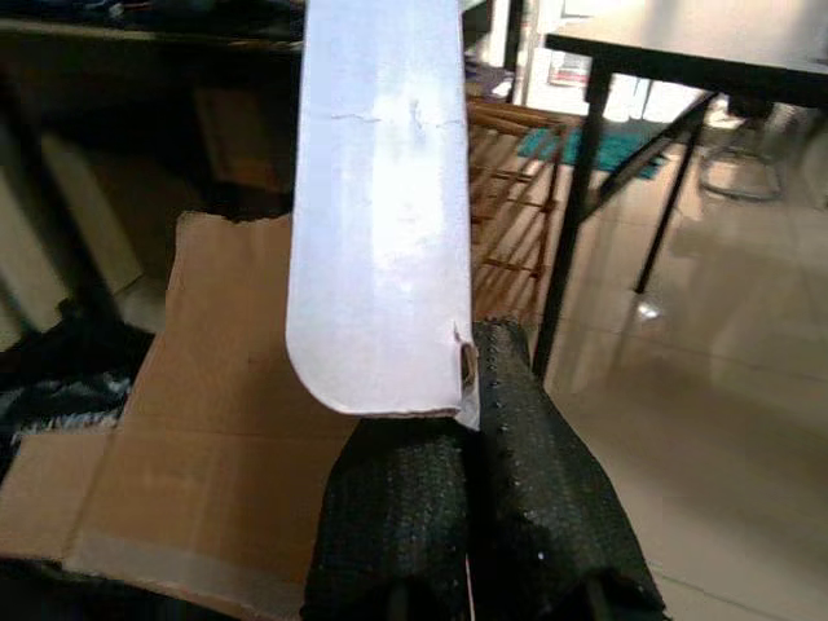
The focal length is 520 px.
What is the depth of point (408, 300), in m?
0.07
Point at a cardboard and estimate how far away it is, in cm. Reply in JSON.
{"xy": [197, 510], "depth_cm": 13.6}
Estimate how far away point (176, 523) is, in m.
0.14
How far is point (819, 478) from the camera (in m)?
0.85
